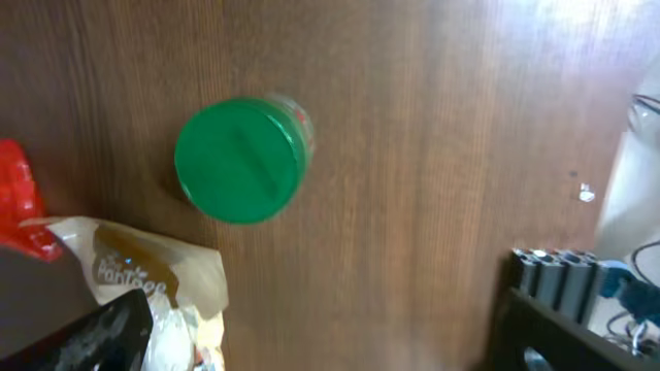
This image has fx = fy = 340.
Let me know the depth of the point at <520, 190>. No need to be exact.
roughly 25 cm
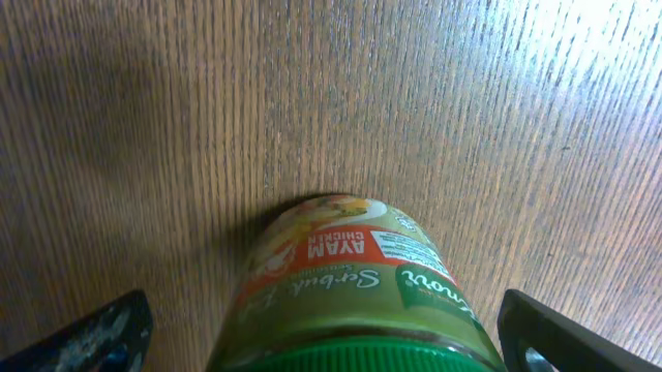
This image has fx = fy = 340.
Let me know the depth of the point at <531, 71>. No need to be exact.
roughly 10 cm
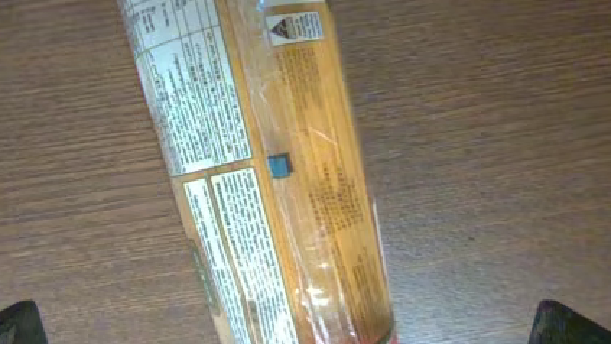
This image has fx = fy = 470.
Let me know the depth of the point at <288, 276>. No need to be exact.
roughly 17 cm
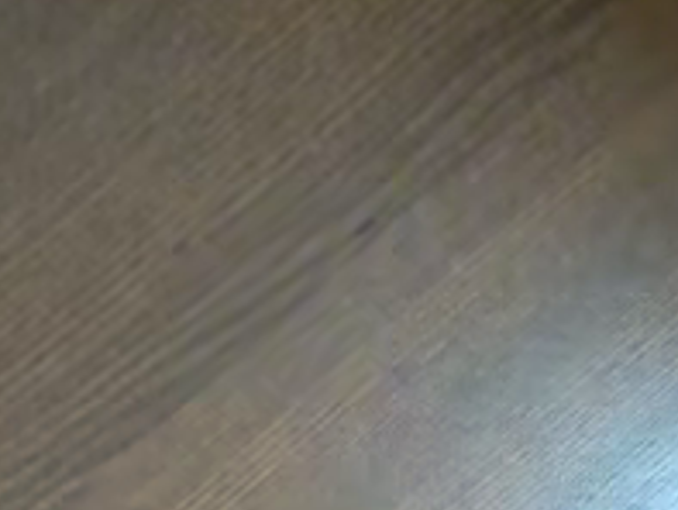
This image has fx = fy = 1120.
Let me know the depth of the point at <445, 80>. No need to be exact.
roughly 34 cm
